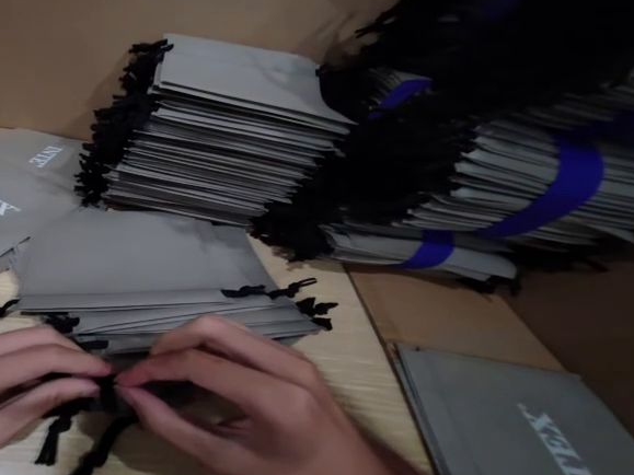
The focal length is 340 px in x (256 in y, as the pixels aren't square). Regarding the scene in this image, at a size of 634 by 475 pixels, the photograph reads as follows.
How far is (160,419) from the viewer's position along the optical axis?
0.158 meters

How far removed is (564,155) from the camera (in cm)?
34.2

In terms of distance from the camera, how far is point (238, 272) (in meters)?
0.339

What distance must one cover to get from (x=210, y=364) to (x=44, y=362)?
0.082 m

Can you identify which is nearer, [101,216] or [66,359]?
[66,359]

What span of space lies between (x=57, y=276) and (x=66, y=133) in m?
0.324

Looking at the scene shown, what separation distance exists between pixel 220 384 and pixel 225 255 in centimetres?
21.1

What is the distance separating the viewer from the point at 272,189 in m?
0.356

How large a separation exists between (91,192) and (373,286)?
1.083ft

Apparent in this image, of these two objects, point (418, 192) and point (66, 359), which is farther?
point (418, 192)

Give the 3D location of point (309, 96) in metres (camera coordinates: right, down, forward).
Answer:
(-0.010, -0.197, 0.405)

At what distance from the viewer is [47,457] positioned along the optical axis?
5.98 inches

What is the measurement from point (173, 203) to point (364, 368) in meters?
0.259

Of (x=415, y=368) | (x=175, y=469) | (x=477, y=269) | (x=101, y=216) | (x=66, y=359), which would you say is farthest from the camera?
(x=477, y=269)

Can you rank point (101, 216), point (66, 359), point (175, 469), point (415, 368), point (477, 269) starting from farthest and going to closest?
point (477, 269)
point (415, 368)
point (101, 216)
point (175, 469)
point (66, 359)

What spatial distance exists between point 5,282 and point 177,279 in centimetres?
15.2

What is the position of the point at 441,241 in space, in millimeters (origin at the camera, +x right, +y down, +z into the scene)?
(103, 6, 418)

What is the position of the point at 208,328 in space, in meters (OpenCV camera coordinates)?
(-0.052, 0.064, 0.177)

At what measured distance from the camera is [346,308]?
388 millimetres

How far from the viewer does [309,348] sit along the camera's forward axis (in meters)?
0.325

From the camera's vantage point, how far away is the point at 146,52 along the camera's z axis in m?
0.352

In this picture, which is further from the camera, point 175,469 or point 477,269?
point 477,269

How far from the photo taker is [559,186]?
343mm
